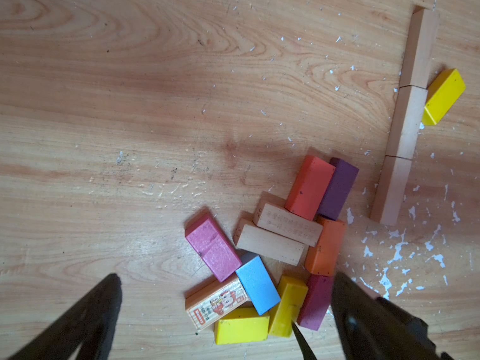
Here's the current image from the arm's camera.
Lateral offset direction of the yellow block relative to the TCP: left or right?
Right.
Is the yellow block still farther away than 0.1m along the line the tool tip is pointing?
Yes.
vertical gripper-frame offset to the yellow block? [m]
0.041m up.
